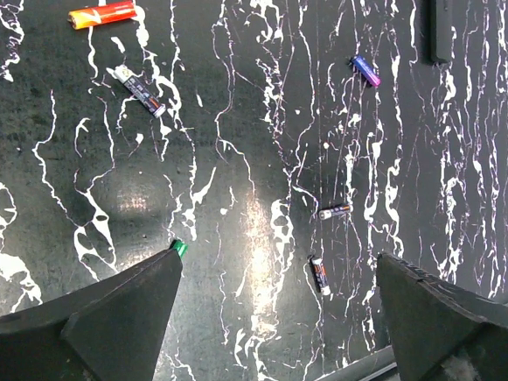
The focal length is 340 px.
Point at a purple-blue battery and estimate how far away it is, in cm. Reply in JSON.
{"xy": [358, 60], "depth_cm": 37.4}
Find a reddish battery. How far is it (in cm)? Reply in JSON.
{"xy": [85, 17], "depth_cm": 22.7}
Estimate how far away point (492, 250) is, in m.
0.594
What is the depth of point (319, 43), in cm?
35.1
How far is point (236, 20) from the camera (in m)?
0.298
